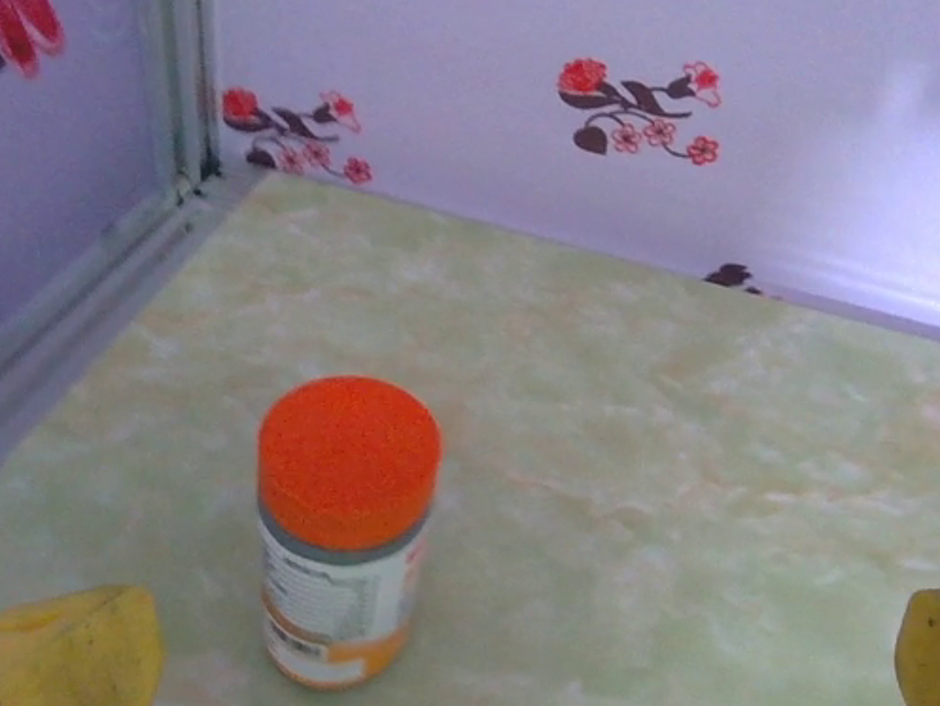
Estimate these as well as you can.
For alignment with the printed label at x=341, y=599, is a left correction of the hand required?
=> Yep.
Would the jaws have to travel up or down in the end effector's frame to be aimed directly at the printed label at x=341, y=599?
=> Down.
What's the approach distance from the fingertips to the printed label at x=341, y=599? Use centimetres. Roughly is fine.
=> Approx. 9 centimetres.
